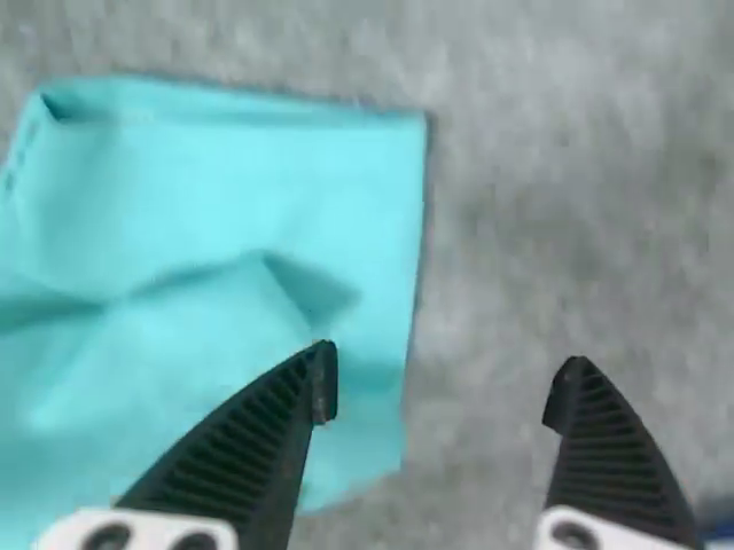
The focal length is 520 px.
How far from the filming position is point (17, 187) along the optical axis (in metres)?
0.155

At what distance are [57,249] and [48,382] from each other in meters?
0.050

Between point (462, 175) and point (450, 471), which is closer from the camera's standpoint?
point (462, 175)

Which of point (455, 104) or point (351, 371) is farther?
point (351, 371)

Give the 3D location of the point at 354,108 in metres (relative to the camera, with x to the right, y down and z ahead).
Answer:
(-0.002, -0.047, 0.152)

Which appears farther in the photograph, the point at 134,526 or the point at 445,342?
the point at 445,342

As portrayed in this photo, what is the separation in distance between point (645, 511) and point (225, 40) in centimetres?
14.4

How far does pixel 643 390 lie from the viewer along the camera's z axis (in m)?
0.191

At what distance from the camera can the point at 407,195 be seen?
161 mm

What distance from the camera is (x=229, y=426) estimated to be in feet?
0.319

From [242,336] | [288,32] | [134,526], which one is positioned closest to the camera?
[134,526]

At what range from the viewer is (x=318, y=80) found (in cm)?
14.9

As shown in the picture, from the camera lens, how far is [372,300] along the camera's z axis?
0.175m

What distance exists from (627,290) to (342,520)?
0.470 ft

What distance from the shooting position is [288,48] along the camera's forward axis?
146 millimetres

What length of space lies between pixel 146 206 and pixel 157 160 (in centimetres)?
1.5

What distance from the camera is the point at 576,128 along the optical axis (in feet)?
0.507

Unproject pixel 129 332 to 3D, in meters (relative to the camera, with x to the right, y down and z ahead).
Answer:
(-0.078, 0.021, 0.176)

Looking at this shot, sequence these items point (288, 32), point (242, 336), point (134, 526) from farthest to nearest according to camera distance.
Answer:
1. point (242, 336)
2. point (288, 32)
3. point (134, 526)

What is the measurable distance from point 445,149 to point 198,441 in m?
0.107

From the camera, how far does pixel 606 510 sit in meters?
0.078

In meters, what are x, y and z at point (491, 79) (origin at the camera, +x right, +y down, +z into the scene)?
(0.037, -0.055, 0.149)

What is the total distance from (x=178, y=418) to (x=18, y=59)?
125 millimetres
